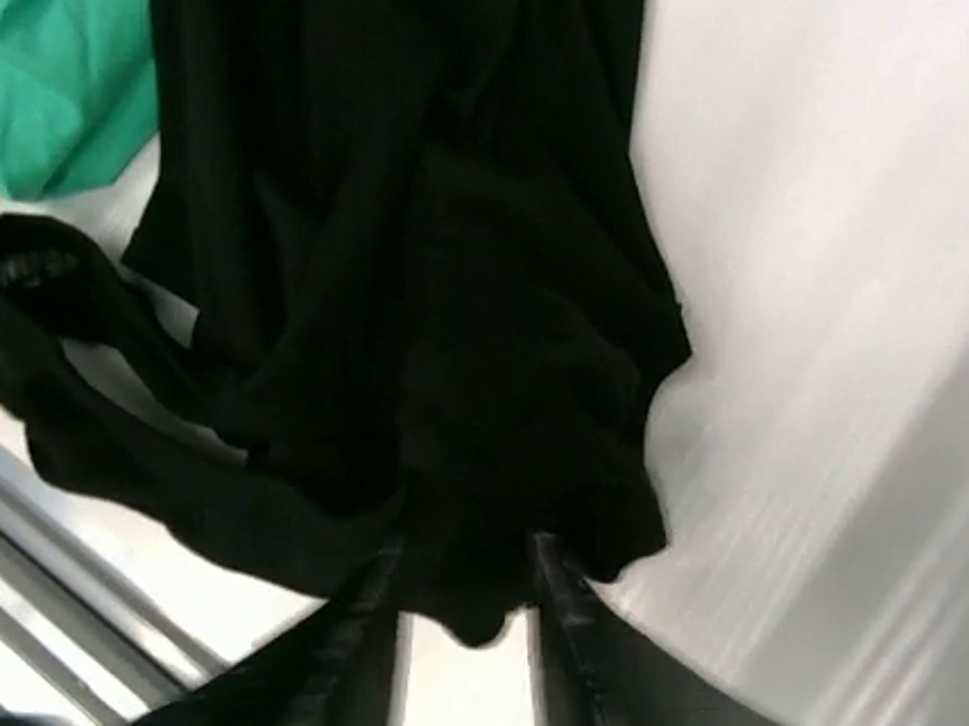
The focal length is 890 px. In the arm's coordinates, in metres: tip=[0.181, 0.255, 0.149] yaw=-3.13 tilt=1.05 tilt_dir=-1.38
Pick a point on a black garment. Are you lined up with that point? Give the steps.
Black garment: pixel (399, 222)
Spot straight below the gripper: (600, 554)
Gap right in the picture ≈ -0.056 m
Gap up in the picture ≈ 0.103 m
Picture right, in the arm's axes = (cos(yaw), sin(yaw)) = (cos(-3.13), sin(-3.13)) = (-1.000, -0.012)
Picture up, in the arm's axes = (-sin(yaw), cos(yaw)) = (0.012, -1.000)
Move = gap right * picture right + gap up * picture up = -0.056 * (-1.000, -0.012) + 0.103 * (0.012, -1.000) = (0.057, -0.102) m
Target = tip + move = (0.181, 0.255) + (0.057, -0.102) = (0.238, 0.153) m
Distance to move = sqrt(0.057^2 + (-0.102)^2) = 0.117 m
Lined up (within 0.02 m)? 0.117 >= 0.02, so no
